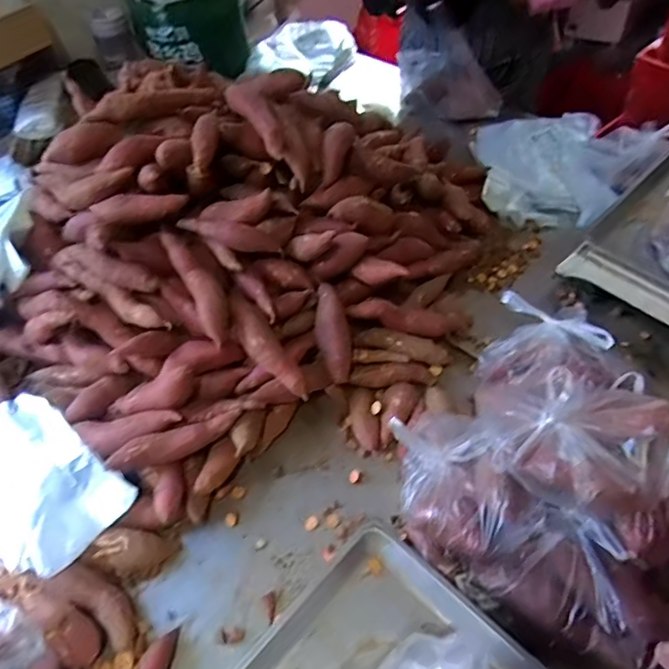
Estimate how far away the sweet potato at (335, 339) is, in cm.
70.2
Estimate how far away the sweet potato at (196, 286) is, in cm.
69.1
